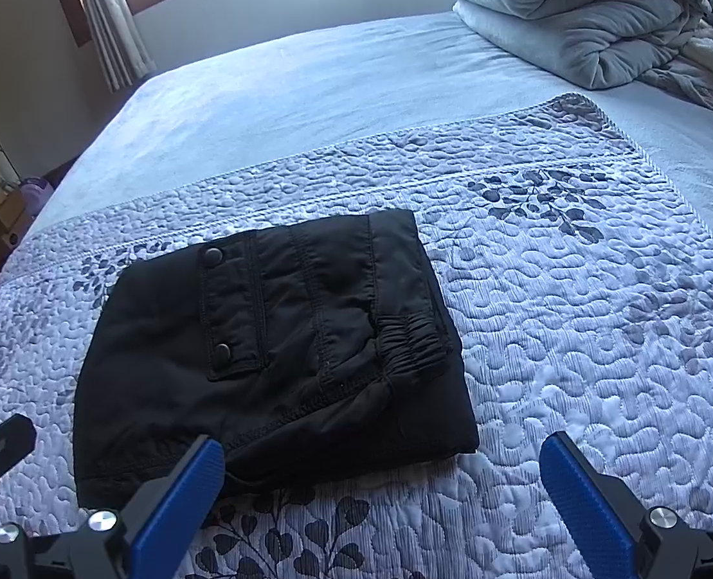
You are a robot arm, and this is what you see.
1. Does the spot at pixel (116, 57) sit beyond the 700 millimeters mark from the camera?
Yes
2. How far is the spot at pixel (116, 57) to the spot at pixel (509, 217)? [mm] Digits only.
2066
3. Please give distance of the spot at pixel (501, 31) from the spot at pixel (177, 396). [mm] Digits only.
1024
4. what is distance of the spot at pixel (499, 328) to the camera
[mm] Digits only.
333
